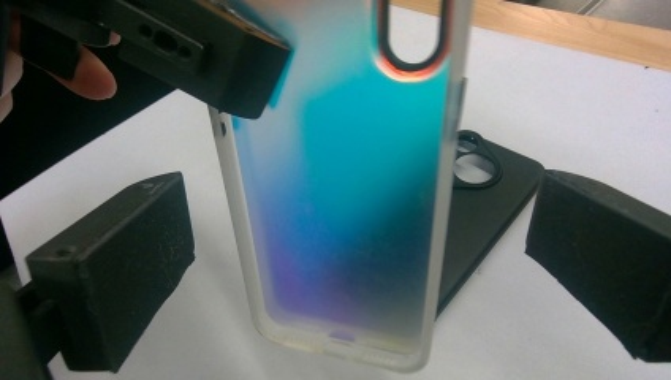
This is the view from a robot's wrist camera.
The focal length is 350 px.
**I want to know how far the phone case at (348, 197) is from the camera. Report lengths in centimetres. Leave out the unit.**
11.6

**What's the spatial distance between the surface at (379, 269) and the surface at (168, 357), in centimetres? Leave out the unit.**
17.6

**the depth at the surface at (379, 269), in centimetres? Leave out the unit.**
12.8

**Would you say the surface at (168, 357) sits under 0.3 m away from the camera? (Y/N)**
Y

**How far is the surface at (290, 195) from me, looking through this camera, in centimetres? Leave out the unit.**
12.0

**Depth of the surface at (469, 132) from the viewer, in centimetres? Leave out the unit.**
27.2

